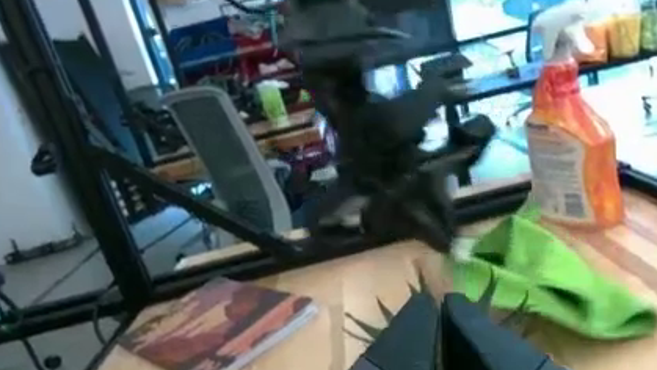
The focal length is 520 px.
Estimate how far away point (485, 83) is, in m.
2.369
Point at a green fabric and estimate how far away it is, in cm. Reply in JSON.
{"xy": [585, 303], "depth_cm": 45.9}
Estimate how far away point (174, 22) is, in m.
3.274
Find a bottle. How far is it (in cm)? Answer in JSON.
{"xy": [571, 138], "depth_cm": 61.0}
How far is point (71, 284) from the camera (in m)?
2.959
